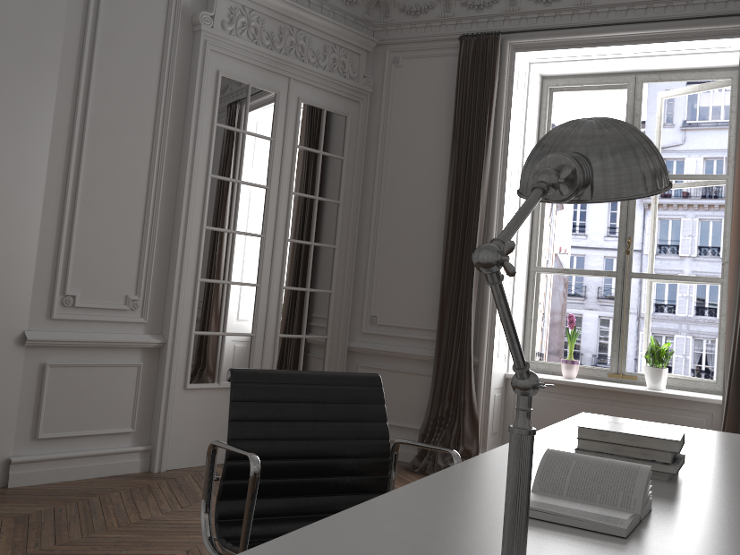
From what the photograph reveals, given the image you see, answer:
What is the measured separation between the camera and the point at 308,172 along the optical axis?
222 inches

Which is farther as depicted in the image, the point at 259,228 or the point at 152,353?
the point at 259,228

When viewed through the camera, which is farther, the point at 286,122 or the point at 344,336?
the point at 344,336

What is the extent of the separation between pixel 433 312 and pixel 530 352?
2.94 ft

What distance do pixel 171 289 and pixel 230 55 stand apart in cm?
156

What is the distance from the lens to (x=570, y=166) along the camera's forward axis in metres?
1.00

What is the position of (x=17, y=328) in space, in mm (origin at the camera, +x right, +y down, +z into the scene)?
(-1864, 265, 4229)

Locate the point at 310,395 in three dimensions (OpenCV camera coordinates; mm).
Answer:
(-169, 332, 2261)

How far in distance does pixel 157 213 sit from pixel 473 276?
2.20 metres

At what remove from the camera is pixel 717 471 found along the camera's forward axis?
7.31 ft

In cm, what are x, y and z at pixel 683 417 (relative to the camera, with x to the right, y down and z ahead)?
(209, 93, 530)

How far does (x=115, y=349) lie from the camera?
4.67 meters

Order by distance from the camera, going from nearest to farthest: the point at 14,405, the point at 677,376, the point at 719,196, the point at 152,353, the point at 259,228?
the point at 14,405
the point at 152,353
the point at 259,228
the point at 677,376
the point at 719,196

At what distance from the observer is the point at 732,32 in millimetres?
4959

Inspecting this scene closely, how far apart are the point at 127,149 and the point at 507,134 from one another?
2.61 metres

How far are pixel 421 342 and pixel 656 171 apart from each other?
15.6ft

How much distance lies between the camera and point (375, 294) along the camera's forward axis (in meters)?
6.01

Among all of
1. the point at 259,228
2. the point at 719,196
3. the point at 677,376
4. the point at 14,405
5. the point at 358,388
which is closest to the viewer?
the point at 358,388

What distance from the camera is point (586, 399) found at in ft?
18.4

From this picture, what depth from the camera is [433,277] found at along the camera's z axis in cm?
581

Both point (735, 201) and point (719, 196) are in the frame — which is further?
point (719, 196)

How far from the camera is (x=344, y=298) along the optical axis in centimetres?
595
